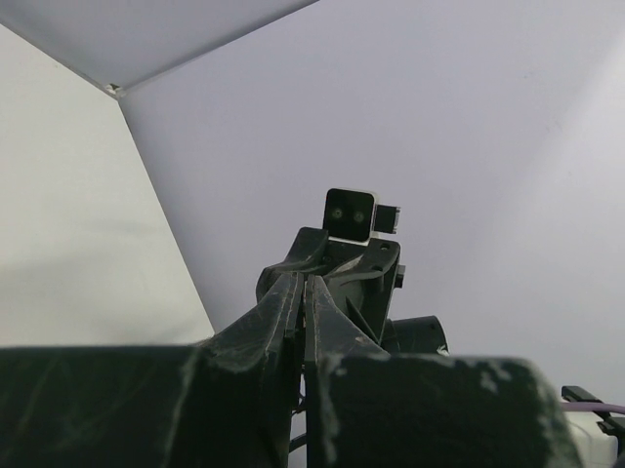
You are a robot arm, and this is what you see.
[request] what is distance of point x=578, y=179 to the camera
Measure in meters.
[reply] around 0.609 m
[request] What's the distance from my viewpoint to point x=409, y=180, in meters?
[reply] around 0.640 m
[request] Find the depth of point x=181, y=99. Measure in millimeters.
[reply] around 684 mm
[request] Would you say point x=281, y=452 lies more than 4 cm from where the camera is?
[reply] yes
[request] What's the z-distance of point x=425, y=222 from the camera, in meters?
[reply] around 0.636 m
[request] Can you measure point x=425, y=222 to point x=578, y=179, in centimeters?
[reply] around 25.2 cm
